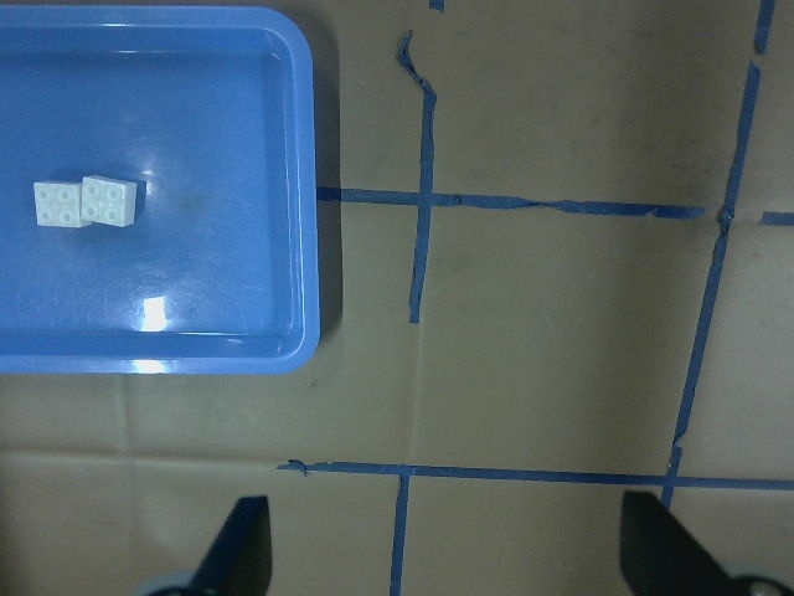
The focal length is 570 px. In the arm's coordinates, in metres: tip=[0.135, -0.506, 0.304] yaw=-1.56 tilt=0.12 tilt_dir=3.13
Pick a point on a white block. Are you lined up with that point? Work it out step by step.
White block: at (108, 199)
Going straight down, the gripper lands at: (416, 288)
Offset right in the picture ≈ -0.227 m
Offset up in the picture ≈ 0.076 m
Picture right, in the arm's axes = (cos(yaw), sin(yaw)) = (cos(-1.56), sin(-1.56)) = (0.011, -1.000)
Picture up, in the arm's axes = (-sin(yaw), cos(yaw)) = (1.000, 0.011)
Move = offset right × picture right + offset up × picture up = -0.227 × (0.011, -1.000) + 0.076 × (1.000, 0.011) = (0.074, 0.228) m
Goal = tip + move = (0.135, -0.506) + (0.074, 0.228) = (0.209, -0.278) m
Length of the move = √(0.074² + 0.228²) = 0.240 m
Lined up (within 0.02 m)? 0.240 ≥ 0.02, so no
